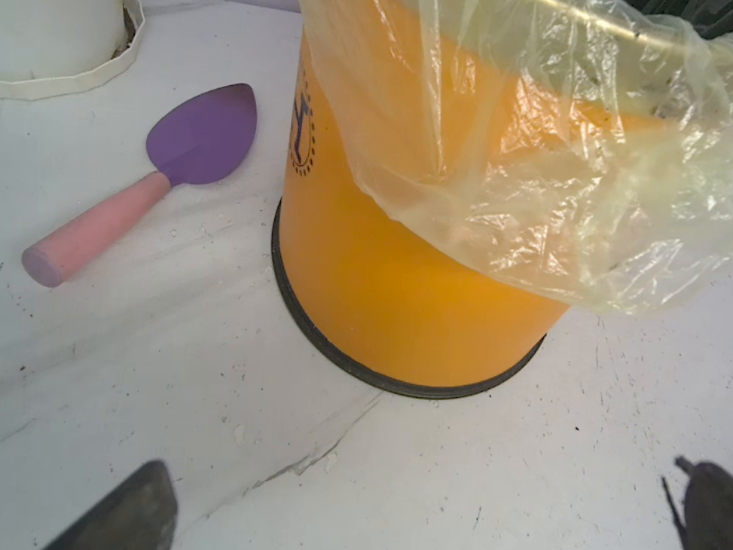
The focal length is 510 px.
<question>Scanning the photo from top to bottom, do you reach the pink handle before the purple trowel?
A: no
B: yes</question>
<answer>A</answer>
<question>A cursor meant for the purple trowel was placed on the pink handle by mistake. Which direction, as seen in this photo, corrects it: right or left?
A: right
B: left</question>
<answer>A</answer>
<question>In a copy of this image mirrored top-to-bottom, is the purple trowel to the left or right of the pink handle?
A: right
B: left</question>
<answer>A</answer>
